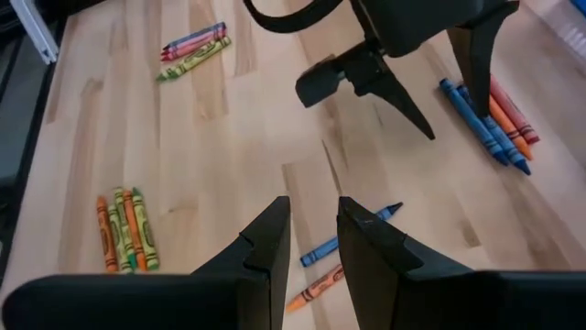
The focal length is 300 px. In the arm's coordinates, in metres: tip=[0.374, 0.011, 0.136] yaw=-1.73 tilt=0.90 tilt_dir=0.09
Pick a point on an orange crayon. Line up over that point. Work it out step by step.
Orange crayon: at (315, 289)
Spot straight below the gripper: (360, 271)
Error right in the image ≈ -0.035 m
Error up in the image ≈ -0.012 m
Image right, in the arm's axes = (cos(yaw), sin(yaw)) = (cos(-1.73), sin(-1.73)) = (-0.159, -0.987)
Image up, in the arm's axes = (-sin(yaw), cos(yaw)) = (0.987, -0.159)
Move = error right · image right + error up · image up = -0.035 · (-0.159, -0.987) + (-0.012) · (0.987, -0.159) = (-0.006, 0.036) m
New position = tip + move = (0.374, 0.011) + (-0.006, 0.036) = (0.368, 0.047) m
Length of the move = √((-0.006)² + 0.036²) = 0.036 m
Already lined up (within 0.02 m)? 0.036 ≥ 0.02, so no
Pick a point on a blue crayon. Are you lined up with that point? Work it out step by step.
Blue crayon: at (320, 251)
Spot straight below the gripper: (360, 271)
Error right in the image ≈ -0.029 m
Error up in the image ≈ 0.016 m
Image right, in the arm's axes = (cos(yaw), sin(yaw)) = (cos(-1.73), sin(-1.73)) = (-0.159, -0.987)
Image up, in the arm's axes = (-sin(yaw), cos(yaw)) = (0.987, -0.159)
Move = error right · image right + error up · image up = -0.029 · (-0.159, -0.987) + 0.016 · (0.987, -0.159) = (0.020, 0.026) m
New position = tip + move = (0.374, 0.011) + (0.020, 0.026) = (0.394, 0.037) m
Length of the move = √(0.020² + 0.026²) = 0.033 m
Lined up (within 0.02 m)? 0.033 ≥ 0.02, so no
